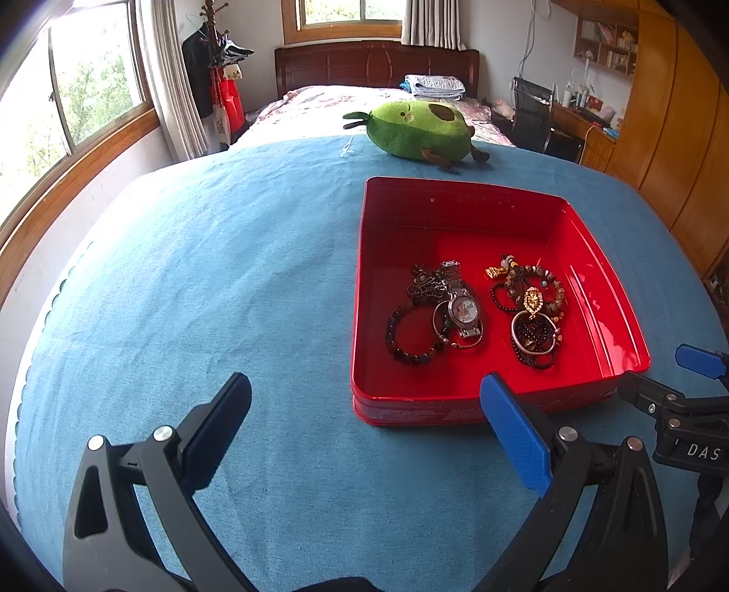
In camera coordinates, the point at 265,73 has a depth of 1.753 meters.
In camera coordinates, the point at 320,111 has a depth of 1.569 meters.
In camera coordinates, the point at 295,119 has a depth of 1.509 meters.
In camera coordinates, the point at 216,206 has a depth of 0.376 meters.
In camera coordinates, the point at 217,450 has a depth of 0.072 meters.
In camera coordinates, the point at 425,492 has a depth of 0.161 meters.
